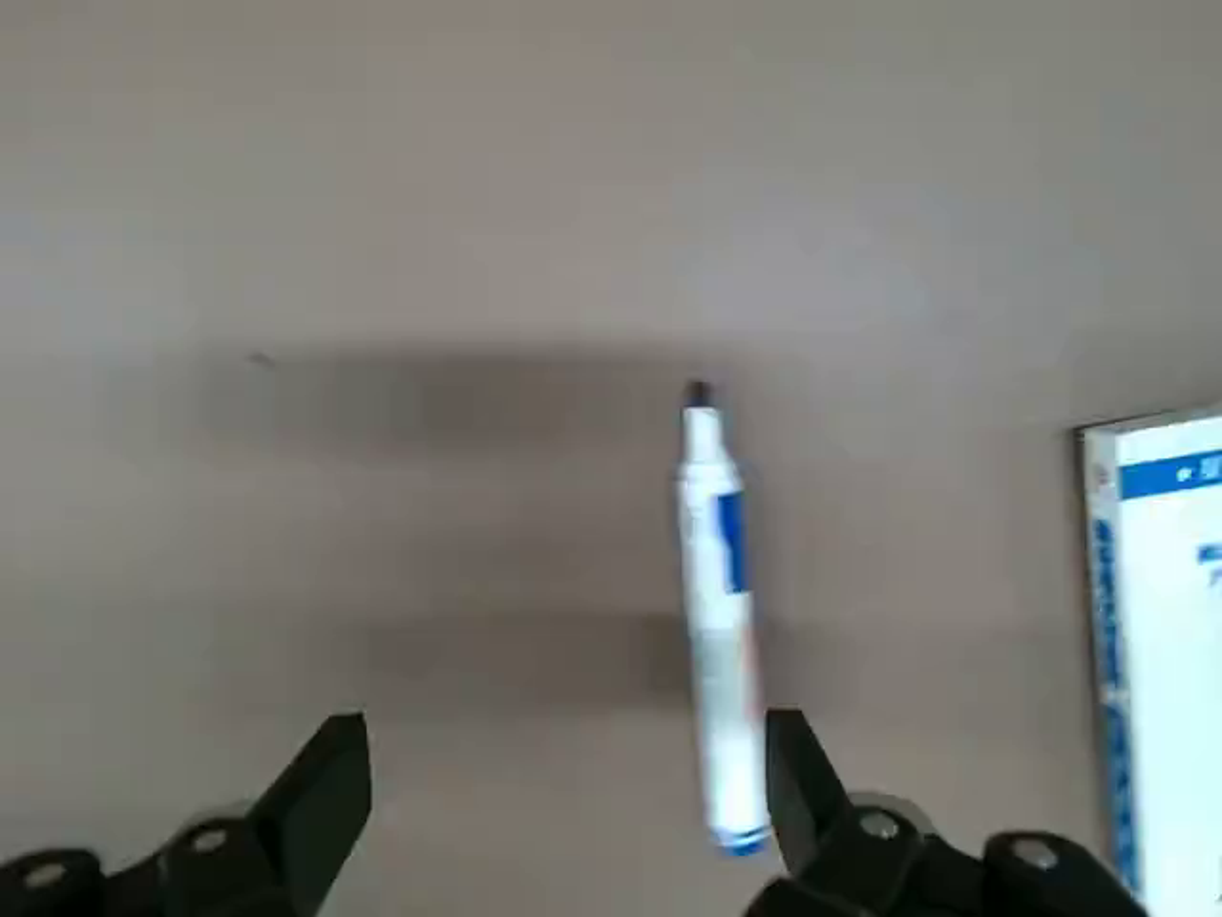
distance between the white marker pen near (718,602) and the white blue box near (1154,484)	11.7 cm
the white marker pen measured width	1.8 cm
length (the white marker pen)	13.8 cm
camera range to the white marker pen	20.7 cm
